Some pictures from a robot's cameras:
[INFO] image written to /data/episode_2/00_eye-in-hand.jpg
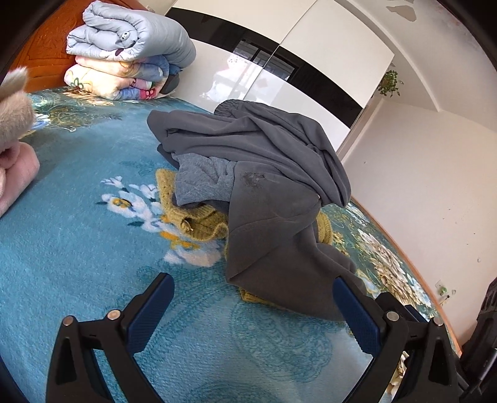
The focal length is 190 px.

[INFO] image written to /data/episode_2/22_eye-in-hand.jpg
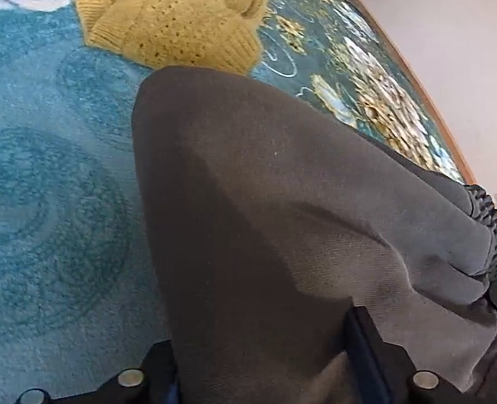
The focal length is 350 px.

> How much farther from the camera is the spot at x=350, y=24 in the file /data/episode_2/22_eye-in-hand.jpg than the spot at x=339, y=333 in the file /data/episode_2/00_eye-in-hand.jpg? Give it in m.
0.647
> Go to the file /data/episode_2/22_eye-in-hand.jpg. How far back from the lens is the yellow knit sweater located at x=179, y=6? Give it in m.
0.236
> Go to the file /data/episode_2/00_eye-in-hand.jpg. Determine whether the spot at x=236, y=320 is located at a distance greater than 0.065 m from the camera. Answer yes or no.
Yes.
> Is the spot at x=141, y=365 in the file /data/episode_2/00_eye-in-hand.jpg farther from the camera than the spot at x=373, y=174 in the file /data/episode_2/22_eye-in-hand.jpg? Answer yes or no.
No.
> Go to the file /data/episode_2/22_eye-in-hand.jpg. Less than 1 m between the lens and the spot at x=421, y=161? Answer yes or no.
Yes.
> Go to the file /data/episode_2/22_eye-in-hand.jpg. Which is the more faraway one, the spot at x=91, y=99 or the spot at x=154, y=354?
spot at x=91, y=99
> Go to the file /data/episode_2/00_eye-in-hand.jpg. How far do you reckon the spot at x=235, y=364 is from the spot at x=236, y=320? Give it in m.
0.041
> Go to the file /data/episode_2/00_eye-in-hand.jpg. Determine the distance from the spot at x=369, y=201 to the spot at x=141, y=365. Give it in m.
2.900
